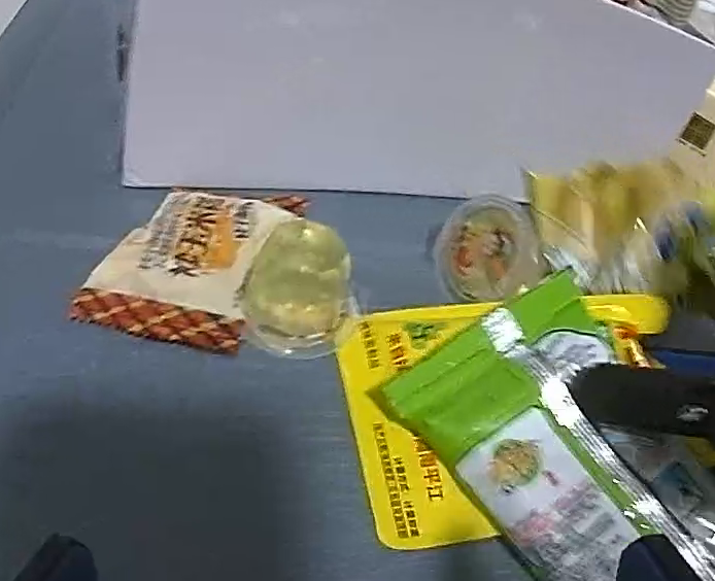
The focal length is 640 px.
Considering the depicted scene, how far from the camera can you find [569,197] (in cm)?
24.3

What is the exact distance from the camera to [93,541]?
0.146 meters

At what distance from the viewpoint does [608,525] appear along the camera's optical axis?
6.46 inches

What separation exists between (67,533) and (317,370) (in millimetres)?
96

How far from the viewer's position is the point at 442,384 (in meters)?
0.196

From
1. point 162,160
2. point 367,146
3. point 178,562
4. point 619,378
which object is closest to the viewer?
point 178,562

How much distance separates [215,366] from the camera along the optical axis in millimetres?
198

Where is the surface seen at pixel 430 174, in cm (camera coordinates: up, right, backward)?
(5.4, 3.3, -29.1)

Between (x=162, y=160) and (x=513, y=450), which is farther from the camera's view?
(x=162, y=160)

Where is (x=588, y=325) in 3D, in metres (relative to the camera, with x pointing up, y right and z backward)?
(-0.011, 0.079, -0.206)

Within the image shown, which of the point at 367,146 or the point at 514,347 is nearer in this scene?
the point at 514,347

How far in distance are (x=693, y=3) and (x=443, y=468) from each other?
244 mm

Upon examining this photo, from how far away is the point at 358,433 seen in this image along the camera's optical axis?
195mm

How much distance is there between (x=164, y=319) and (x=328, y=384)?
2.24 inches

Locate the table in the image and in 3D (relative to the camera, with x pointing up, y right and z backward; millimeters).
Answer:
(188,468), at (-50, -48, -170)

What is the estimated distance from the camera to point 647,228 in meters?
0.235

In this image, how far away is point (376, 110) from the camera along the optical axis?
0.254 metres

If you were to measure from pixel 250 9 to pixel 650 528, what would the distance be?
0.212m
